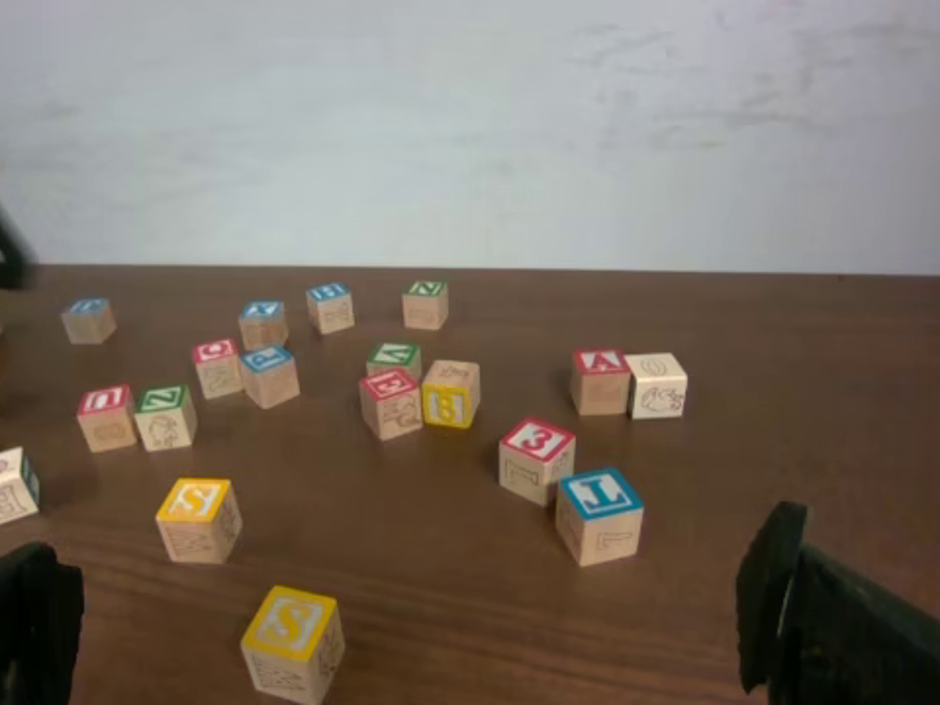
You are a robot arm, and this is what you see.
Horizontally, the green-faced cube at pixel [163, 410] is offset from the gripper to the left.
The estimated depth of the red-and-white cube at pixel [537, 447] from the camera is 34 centimetres.
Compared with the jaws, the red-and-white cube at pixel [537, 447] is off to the right.
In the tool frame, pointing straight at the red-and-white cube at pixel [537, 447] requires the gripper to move down.
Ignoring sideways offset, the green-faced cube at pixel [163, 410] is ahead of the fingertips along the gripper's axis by 28 centimetres.
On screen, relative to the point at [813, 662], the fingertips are higher.
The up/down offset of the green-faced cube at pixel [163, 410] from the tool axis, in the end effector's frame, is 13 centimetres down.
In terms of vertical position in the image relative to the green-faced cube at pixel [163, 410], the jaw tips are further down.
